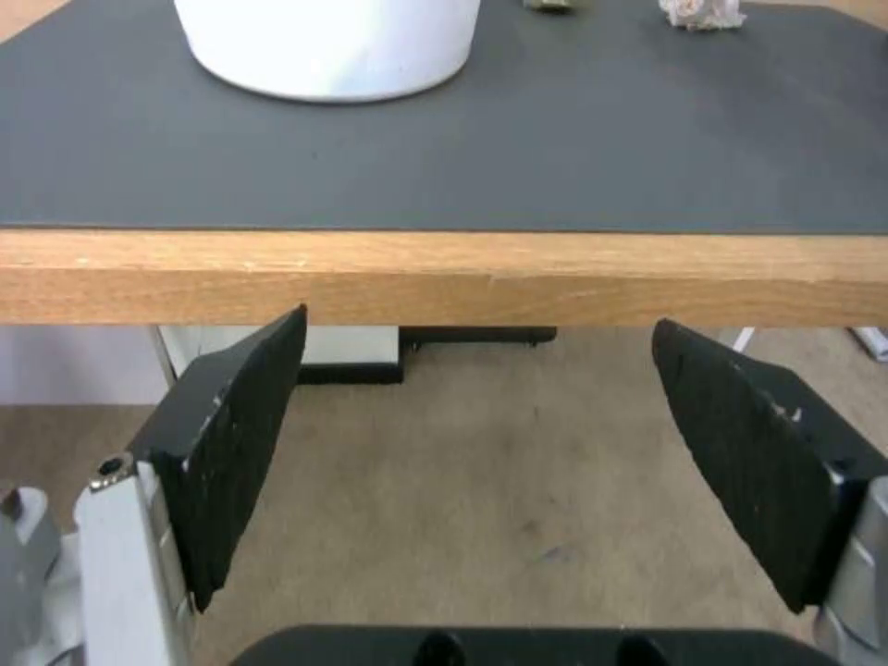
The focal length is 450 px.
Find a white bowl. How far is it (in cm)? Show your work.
Location: (297, 49)
Opposite edges: (191, 50), (469, 50)
Size in pixels = 469 - 191 = 278 px
Actual size ≈ 16.6 cm
Distance = focal length * actual size / size in pixels = 450 * 16.6 / 278 = 26.9 cm
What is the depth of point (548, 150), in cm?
24.7
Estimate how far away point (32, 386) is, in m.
1.093
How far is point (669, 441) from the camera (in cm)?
116.1
